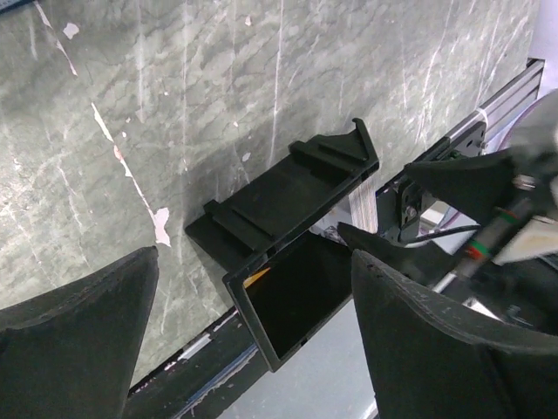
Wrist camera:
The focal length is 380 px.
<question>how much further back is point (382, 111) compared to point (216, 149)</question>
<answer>about 11.3 centimeters</answer>
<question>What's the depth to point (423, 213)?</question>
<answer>about 53.0 centimeters</answer>
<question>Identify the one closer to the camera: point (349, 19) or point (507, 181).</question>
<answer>point (507, 181)</answer>
